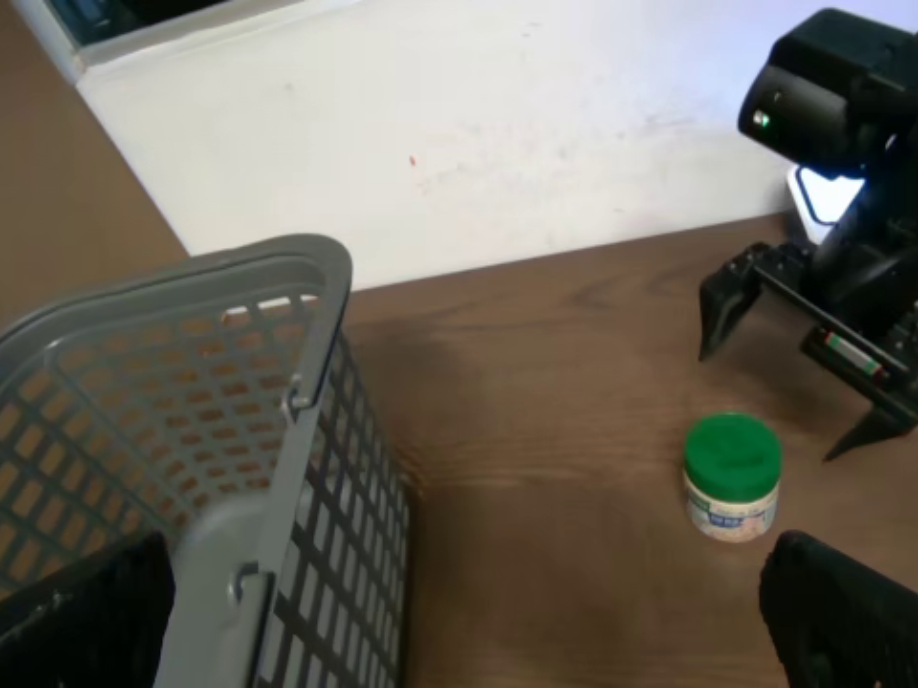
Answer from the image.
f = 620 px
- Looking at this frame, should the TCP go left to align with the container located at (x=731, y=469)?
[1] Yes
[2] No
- [2]
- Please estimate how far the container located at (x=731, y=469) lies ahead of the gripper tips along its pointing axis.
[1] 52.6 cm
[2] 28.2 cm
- [2]
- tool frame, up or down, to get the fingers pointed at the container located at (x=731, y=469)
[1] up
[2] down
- [2]
